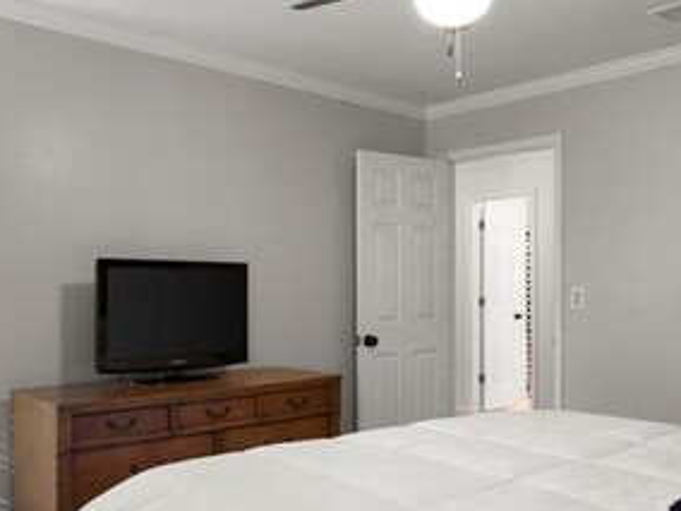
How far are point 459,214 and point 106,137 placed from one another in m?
2.58

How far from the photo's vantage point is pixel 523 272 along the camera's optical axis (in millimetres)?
5618

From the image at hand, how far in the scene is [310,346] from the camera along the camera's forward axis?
4537 mm

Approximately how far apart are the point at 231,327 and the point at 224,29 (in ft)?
4.76

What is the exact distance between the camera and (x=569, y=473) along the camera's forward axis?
1.99 m

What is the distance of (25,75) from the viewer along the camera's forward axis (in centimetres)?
337

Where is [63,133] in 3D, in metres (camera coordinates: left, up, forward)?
(1.28, 0.56, 3.49)

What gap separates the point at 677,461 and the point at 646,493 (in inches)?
14.8

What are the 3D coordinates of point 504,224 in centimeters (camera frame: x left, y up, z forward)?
(-109, 21, 534)

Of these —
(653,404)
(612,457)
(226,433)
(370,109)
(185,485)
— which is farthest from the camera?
(370,109)

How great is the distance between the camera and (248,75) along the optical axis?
4.27 metres

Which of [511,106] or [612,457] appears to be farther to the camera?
[511,106]

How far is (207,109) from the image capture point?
408 centimetres

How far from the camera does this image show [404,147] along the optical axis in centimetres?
522

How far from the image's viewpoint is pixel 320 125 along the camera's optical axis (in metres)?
4.67

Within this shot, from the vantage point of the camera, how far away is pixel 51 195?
344 cm

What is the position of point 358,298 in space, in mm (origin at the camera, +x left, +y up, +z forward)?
(-98, -264, 4707)

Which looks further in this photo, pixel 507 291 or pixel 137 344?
pixel 507 291

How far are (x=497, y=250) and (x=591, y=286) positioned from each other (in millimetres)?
987

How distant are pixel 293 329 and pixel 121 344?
1.27 meters

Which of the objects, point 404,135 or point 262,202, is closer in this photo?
point 262,202

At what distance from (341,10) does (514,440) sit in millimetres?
2085

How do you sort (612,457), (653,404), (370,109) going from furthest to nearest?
(370,109) > (653,404) > (612,457)
